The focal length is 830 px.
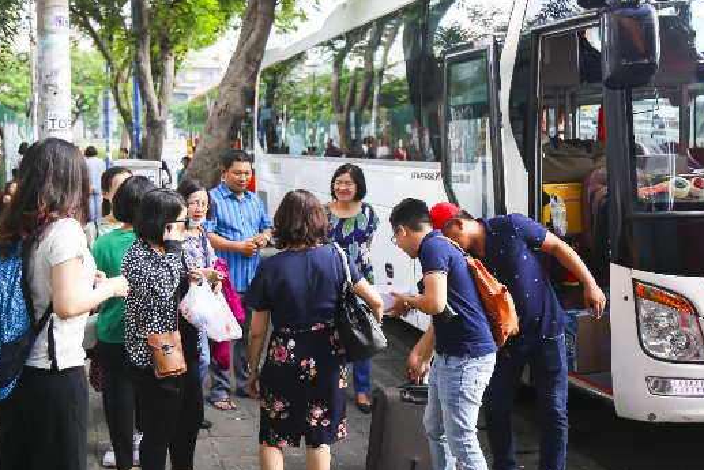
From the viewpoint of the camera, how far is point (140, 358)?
406cm

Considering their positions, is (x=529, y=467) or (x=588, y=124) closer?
(x=529, y=467)

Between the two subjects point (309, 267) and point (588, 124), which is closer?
point (309, 267)

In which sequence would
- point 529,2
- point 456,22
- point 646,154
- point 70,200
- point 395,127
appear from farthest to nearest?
point 395,127 → point 456,22 → point 529,2 → point 646,154 → point 70,200

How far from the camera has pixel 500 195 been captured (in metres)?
6.30

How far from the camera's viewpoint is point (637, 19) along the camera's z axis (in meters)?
4.35

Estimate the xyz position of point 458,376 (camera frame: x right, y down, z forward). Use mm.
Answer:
(523, 697, 4096)

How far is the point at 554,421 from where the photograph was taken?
182 inches

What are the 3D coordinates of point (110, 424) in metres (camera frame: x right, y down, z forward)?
(-1.34, 1.05, 4.62)

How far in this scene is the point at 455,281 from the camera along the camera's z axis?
411cm

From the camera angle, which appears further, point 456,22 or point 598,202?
point 456,22

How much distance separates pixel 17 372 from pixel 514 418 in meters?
4.17

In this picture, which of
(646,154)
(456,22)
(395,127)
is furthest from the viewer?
(395,127)

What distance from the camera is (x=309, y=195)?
163 inches

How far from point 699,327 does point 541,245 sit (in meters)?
0.98

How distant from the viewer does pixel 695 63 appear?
4920mm

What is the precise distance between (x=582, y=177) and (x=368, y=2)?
4200mm

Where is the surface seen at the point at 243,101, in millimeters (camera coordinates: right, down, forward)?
(-1513, -1854, 11505)

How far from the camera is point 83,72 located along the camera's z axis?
56.9 metres

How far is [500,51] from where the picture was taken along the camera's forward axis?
639cm

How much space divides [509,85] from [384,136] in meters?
2.87

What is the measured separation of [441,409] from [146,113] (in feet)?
46.7

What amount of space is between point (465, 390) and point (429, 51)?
4508 mm
